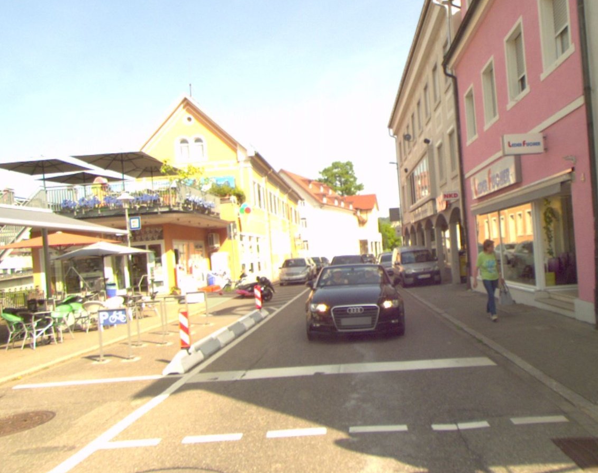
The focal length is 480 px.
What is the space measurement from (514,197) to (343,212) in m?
68.6

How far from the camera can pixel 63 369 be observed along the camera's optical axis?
349 inches

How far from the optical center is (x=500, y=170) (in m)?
11.5

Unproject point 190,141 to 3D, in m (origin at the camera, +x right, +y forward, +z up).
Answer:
(-6.66, 32.62, 6.07)

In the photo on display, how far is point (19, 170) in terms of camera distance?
23331 millimetres

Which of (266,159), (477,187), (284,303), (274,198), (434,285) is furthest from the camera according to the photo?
(274,198)

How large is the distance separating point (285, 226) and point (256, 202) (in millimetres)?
13447

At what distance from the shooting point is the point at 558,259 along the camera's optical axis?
1113 centimetres

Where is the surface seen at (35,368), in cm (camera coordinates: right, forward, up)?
(-450, 901, -233)

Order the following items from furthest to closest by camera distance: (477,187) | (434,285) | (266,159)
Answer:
(266,159) > (434,285) > (477,187)

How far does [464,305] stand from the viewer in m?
13.0

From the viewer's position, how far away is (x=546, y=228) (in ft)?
38.0

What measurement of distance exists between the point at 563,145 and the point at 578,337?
3.46 metres

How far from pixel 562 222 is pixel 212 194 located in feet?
60.8

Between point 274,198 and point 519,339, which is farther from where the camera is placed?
point 274,198

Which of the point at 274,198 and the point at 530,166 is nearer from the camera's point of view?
the point at 530,166

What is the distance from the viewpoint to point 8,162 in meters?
22.0

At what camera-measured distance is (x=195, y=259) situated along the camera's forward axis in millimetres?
26318

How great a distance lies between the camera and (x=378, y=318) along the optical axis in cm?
847

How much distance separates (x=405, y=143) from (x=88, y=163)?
63.1 feet

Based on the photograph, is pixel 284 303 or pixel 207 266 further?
pixel 207 266

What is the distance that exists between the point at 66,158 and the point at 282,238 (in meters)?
23.7

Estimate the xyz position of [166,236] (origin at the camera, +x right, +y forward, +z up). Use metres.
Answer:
(-5.37, 21.29, -0.02)
